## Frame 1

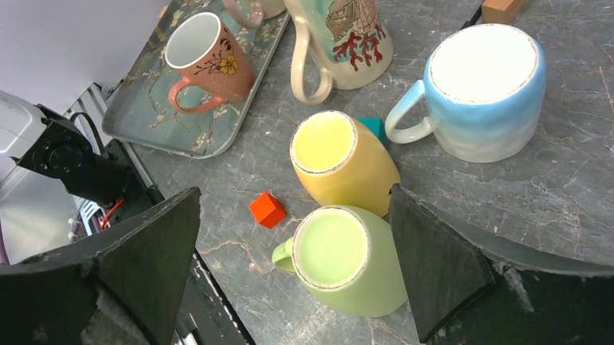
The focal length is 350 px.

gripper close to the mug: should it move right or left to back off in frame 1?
Left

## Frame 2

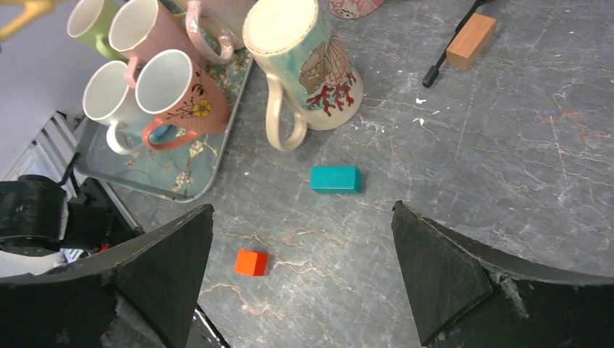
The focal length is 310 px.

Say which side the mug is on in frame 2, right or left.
Left

